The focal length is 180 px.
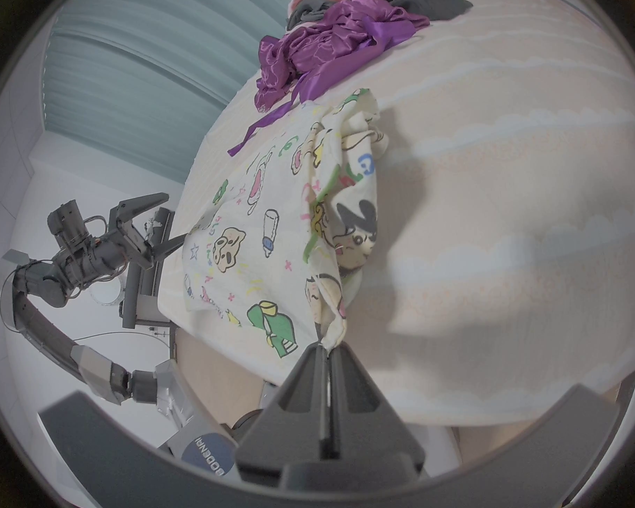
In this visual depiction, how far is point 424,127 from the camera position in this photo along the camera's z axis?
0.332 ft

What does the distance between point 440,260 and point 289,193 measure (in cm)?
10.1

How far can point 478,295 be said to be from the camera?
68 millimetres

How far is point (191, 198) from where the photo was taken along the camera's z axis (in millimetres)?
659

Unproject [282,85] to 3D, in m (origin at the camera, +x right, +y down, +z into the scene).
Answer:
(-0.068, -0.315, 0.257)

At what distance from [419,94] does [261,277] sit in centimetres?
20.1

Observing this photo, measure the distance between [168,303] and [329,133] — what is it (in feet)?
2.638

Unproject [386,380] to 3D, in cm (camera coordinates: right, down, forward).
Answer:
(3.9, 7.3, 8.7)

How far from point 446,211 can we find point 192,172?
1.384 metres

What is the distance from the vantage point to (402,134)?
0.368ft

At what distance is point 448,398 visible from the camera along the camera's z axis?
0.210 feet

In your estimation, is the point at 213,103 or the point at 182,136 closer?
the point at 213,103

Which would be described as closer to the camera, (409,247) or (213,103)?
(409,247)

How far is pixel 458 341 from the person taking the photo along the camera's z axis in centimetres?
7.0

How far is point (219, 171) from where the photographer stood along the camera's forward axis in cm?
42.4

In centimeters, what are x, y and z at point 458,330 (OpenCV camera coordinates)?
(7.0, 3.9, 7.1)

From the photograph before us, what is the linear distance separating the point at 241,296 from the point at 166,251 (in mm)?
211

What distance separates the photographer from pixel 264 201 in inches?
5.57

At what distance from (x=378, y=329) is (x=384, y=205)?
0.078 meters

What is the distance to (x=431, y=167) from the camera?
0.095 meters

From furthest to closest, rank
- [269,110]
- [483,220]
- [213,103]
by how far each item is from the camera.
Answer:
[213,103], [269,110], [483,220]

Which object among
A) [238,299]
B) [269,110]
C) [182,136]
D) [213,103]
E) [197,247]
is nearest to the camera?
[238,299]

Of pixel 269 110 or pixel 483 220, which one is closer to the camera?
pixel 483 220
